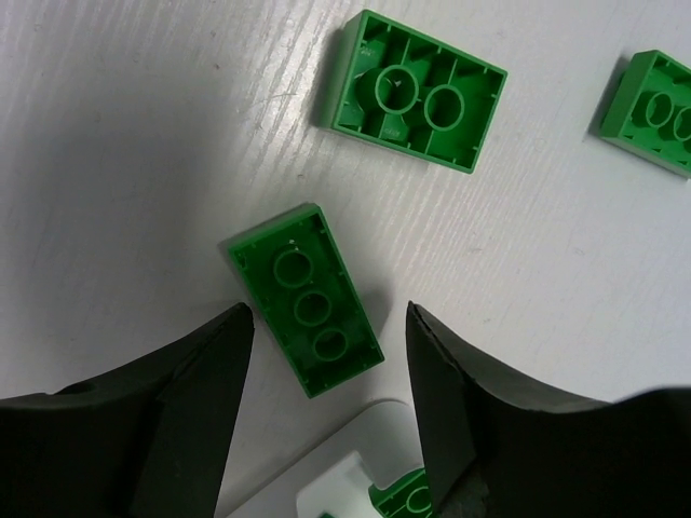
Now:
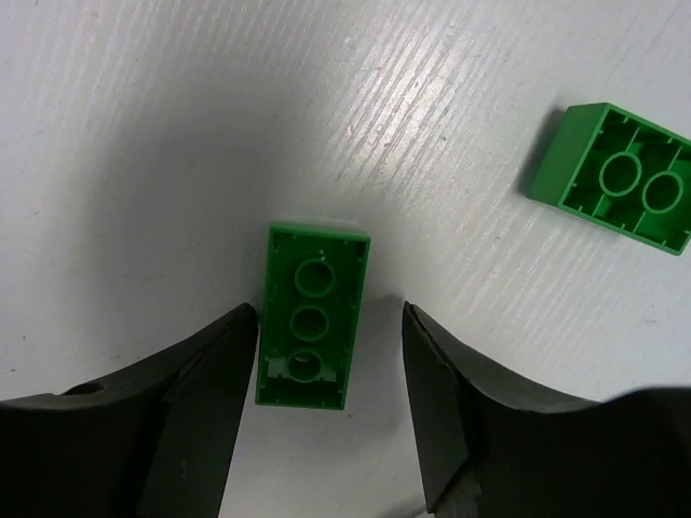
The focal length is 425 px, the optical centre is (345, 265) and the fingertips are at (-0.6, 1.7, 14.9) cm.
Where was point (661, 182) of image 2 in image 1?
[446, 99]
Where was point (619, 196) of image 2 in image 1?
[402, 115]
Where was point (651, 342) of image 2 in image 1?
[480, 270]
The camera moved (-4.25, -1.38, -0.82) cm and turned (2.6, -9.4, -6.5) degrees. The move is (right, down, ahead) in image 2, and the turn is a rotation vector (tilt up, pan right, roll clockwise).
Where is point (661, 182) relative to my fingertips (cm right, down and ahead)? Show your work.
Match in image 1: (446, 99)
Lens distortion: small
Corrected for the turn = (446, 99) rotated by (-2.6, 9.4, 6.5) degrees = (539, 129)
Parallax in x = 539 - 661 = -122 px
Pixels from centre = 539 - 345 = 194 px
Depth = (focal length * move right - pixels from centre * move ahead) / parallax = (425 * (-4.25) - 194 * (-0.82)) / (-122) = (-1806.25 - (-159.08)) / (-122) = -1647.17 / (-122) = 13.5 cm
Right of the camera ~ 10.2 cm
Down from the camera ~ -2.7 cm
From the fingertips = (right, down, depth) - fingertips = (10.2, -2.7, 13.5) - (-0.6, 1.7, 14.9) = (10.8, -4.4, -1.4) cm
Would the fingertips close on that exact spot? no
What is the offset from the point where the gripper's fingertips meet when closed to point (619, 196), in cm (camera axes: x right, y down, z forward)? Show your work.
Match in image 1: (402, 115)
Lens distortion: small
Corrected for the turn = (402, 115) rotated by (-2.6, 9.4, 6.5) degrees = (490, 142)
Parallax in x = 490 - 619 = -129 px
Pixels from centre = 490 - 345 = 145 px
Depth = (focal length * move right - pixels from centre * move ahead) / parallax = (425 * (-4.25) - 145 * (-0.82)) / (-129) = (-1806.25 - (-118.9)) / (-129) = -1687.35 / (-129) = 13.1 cm
Right of the camera ~ 8.6 cm
Down from the camera ~ -2.1 cm
From the fingertips = (right, down, depth) - fingertips = (8.6, -2.1, 13.1) - (-0.6, 1.7, 14.9) = (9.2, -3.8, -1.8) cm
Would the fingertips close on that exact spot? no
